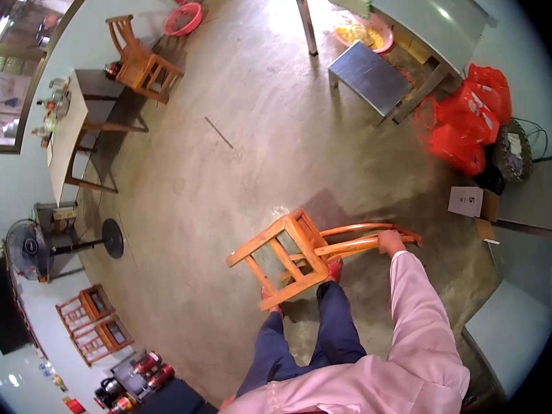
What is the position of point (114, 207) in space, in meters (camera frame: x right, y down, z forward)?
(-1.443, 0.023, 1.504)

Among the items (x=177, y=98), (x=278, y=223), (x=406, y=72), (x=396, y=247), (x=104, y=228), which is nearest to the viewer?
(x=396, y=247)

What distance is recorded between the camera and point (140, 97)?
1.404m

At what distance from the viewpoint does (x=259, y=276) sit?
31.86 inches

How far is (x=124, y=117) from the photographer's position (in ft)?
4.697

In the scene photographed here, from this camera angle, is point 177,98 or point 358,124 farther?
point 177,98

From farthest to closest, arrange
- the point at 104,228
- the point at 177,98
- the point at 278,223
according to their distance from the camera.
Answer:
1. the point at 104,228
2. the point at 177,98
3. the point at 278,223

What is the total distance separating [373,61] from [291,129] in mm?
588

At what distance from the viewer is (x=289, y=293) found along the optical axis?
0.771m

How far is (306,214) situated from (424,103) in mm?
944

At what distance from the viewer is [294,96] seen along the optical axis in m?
1.072

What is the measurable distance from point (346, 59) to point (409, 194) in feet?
2.399

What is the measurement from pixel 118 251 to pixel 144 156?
3.113 ft

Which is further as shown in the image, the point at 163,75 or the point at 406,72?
the point at 163,75

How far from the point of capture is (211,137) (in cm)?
120.4

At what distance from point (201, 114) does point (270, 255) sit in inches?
38.62

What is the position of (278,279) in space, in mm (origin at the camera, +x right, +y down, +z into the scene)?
(16, 399, 1134)

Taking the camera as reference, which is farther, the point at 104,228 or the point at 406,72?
the point at 104,228

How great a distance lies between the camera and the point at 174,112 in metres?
1.276

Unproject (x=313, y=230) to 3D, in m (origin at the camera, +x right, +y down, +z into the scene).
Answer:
(0.182, 0.116, 1.020)

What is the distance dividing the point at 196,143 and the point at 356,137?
94.0cm

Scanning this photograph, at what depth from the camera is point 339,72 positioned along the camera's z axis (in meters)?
0.804

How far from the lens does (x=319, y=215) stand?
110.8 centimetres
